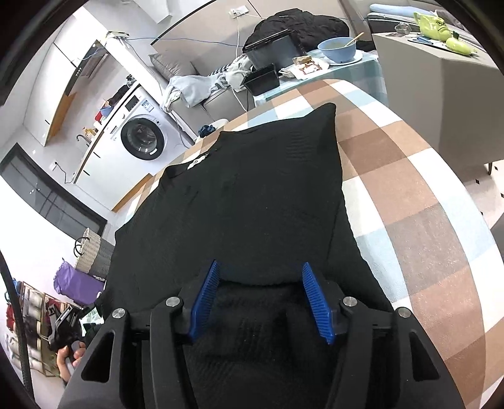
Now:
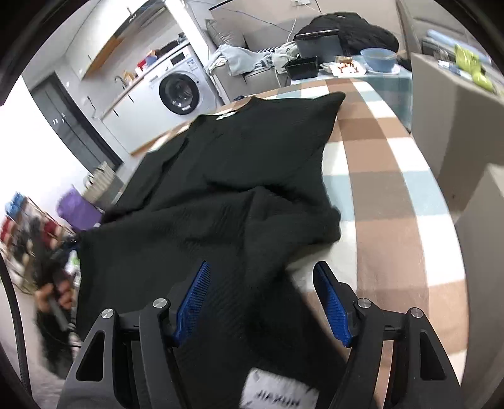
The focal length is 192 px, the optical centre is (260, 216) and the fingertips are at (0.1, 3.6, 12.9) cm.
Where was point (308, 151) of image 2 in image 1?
[328, 205]
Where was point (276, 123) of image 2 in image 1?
[266, 165]
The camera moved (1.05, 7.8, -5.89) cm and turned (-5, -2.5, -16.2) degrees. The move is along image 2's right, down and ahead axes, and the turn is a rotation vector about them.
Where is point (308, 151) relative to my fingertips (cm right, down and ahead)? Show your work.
Same point in image 1: (328, 205)
Lens distortion: too large to triangulate
Depth ~ 23.0 cm
Right of the camera ~ 6.1 cm
Down from the camera ~ -8.4 cm
Offset = (right, down, depth) - fingertips = (6.1, -8.4, 23.0) - (0.1, 3.6, 12.9) = (6.0, -12.0, 10.1) cm
Between the fingers? no
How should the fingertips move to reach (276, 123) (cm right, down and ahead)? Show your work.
Same point in image 1: (266, 165)
Lens distortion: too large to triangulate
Depth ~ 30.8 cm
Right of the camera ~ 2.7 cm
Down from the camera ~ -16.4 cm
Offset = (right, down, depth) - fingertips = (2.7, -16.4, 30.8) - (0.1, 3.6, 12.9) = (2.6, -20.0, 17.9) cm
Between the fingers? no
